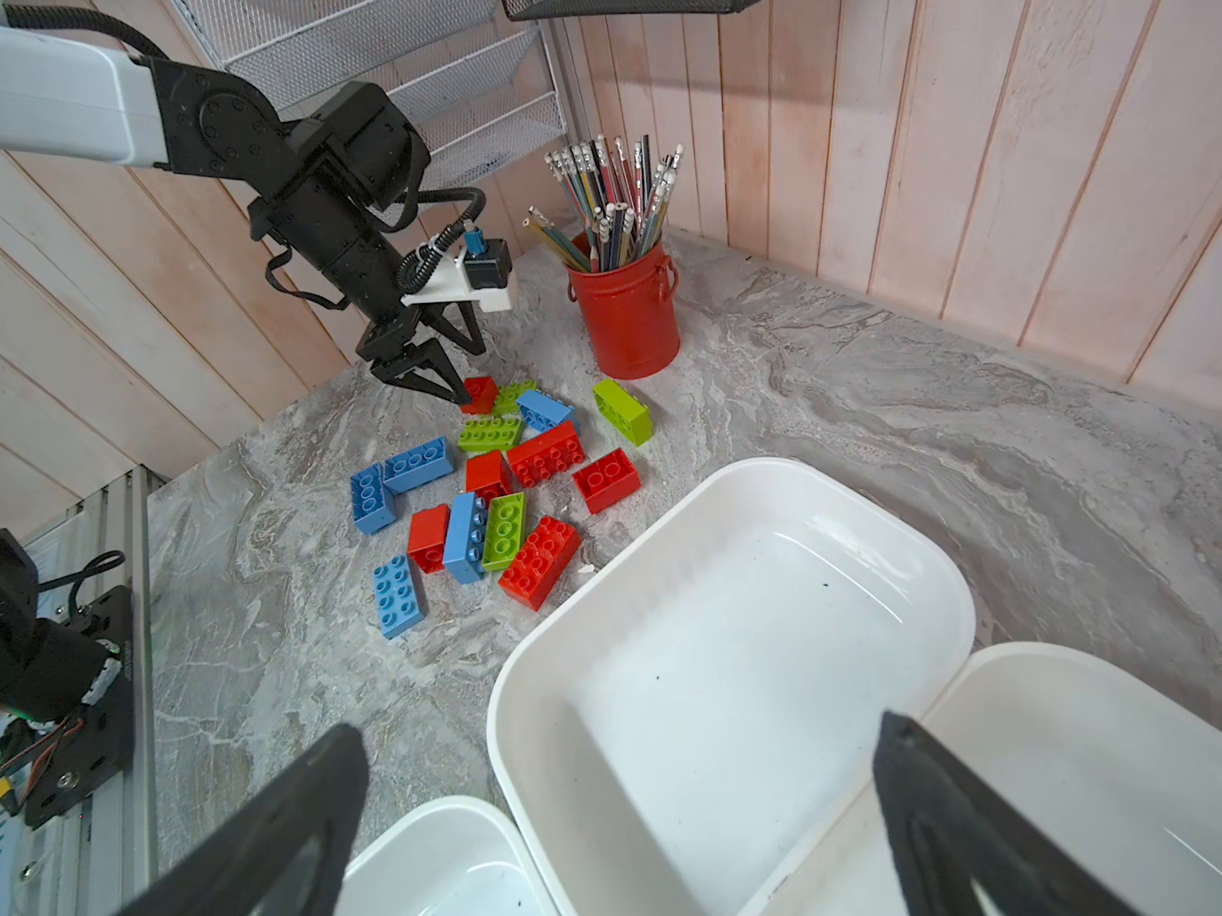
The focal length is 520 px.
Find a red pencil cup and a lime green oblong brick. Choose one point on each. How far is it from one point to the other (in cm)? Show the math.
Red pencil cup: pixel (625, 301), depth ≈ 47.1 cm
Lime green oblong brick: pixel (506, 510), depth ≈ 44.8 cm
Gap across the image ≈ 20.3 cm
Depth gap = 47.1 − 44.8 = 2.3 cm
Distance = √(gap across the image² + depth gap²) = √(20.3² + 2.3²) = 20.4 cm
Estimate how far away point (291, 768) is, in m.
0.080
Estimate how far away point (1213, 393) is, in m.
0.375
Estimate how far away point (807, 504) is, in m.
0.342
